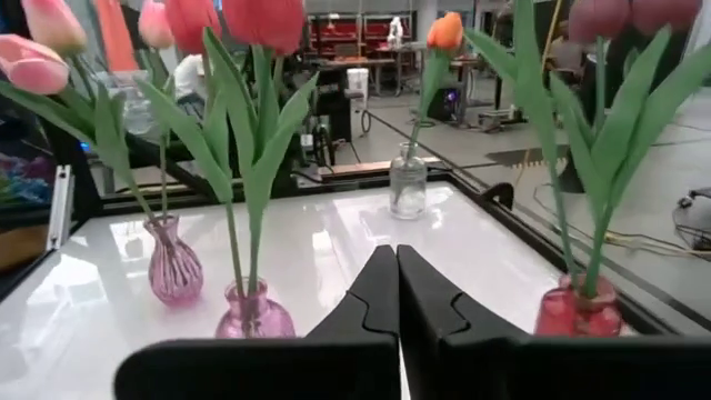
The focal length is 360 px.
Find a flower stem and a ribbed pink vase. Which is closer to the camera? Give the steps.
Flower stem: pixel (240, 285), depth ≈ 26.6 cm
Ribbed pink vase: pixel (173, 268), depth ≈ 43.0 cm
Depths: 26.6 < 43.0
Closer to the camera: flower stem
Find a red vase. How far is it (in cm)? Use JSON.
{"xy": [573, 316], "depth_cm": 25.0}
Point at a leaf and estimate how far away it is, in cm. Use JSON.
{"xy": [611, 148], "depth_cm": 23.3}
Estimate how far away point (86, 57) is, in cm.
29.1
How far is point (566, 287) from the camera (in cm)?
26.4
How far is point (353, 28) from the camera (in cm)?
442.4
